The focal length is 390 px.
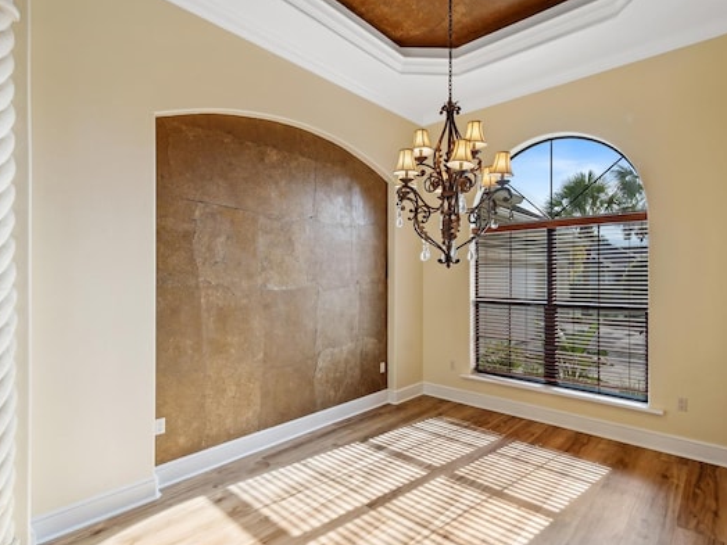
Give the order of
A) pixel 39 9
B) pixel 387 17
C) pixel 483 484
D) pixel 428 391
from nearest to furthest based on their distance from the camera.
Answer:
pixel 39 9 < pixel 483 484 < pixel 387 17 < pixel 428 391

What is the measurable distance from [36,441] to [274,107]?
2.82m

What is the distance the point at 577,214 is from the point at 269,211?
297cm

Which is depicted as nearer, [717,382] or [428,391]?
[717,382]

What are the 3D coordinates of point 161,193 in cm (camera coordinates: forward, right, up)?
(285, -142, 56)

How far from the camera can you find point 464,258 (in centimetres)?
461

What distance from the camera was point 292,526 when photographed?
7.89ft

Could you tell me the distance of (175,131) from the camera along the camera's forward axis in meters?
2.92

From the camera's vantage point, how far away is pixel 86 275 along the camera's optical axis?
2.44 meters

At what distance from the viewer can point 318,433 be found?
3753 millimetres

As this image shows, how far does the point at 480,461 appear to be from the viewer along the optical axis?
125 inches

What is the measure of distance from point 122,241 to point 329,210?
1.92 m

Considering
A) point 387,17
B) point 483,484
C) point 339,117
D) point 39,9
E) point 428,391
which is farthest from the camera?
point 428,391

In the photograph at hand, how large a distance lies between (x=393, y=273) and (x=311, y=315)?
3.98 ft

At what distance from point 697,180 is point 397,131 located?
2938mm

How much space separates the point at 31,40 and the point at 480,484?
155 inches

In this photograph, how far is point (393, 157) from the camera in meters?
4.60

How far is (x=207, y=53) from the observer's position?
298 centimetres

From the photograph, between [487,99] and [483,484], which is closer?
[483,484]

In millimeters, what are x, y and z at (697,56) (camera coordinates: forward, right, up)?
(3043, 2687, 1740)

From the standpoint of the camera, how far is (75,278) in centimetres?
240

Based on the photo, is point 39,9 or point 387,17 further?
point 387,17

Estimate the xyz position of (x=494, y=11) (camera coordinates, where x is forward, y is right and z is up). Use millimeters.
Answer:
(3231, 1102, 2181)
